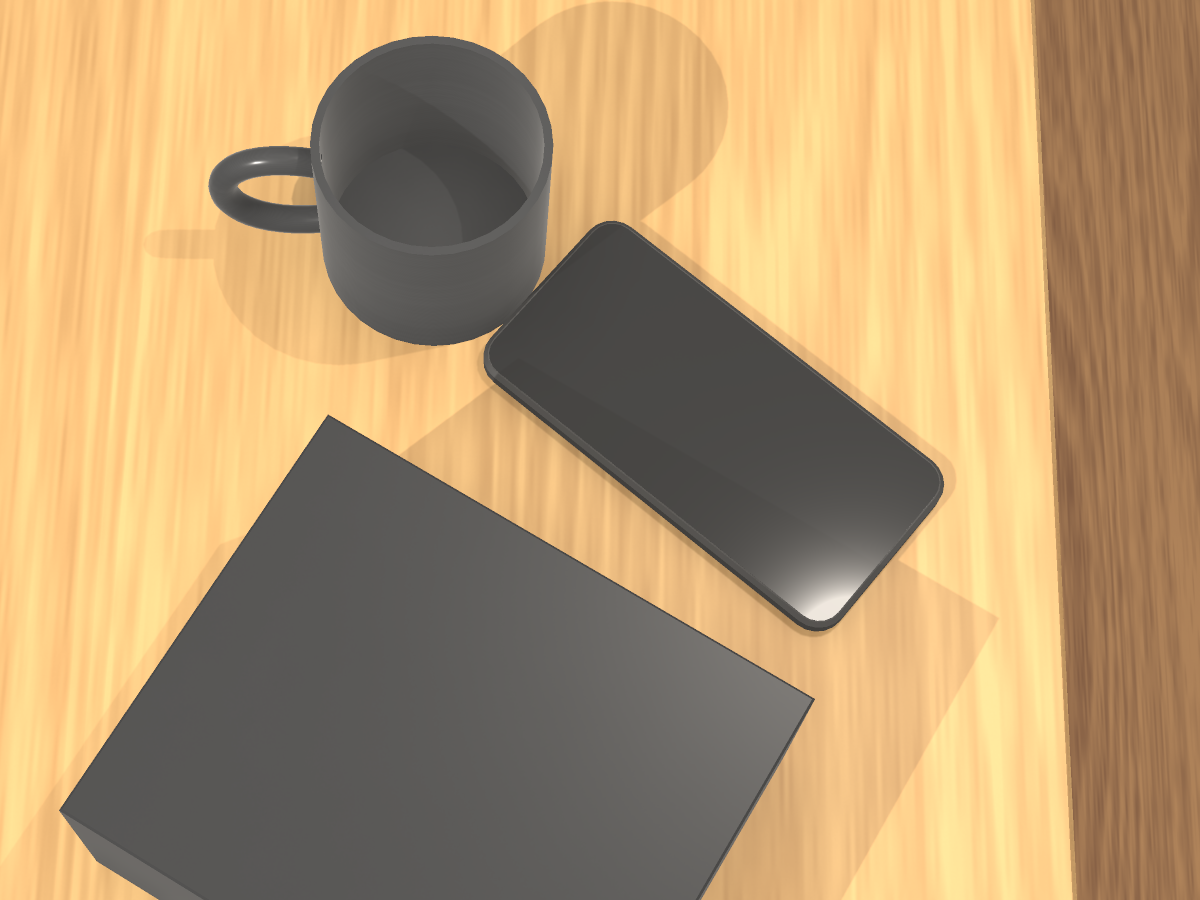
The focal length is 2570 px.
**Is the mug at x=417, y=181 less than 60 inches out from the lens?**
yes

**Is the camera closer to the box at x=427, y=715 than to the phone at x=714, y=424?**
yes

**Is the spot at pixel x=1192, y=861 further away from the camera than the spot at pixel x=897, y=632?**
yes

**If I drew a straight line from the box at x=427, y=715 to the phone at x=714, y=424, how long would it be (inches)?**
about 6.9 inches

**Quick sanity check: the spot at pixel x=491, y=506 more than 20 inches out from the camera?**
yes

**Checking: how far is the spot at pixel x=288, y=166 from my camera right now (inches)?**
about 33.9 inches

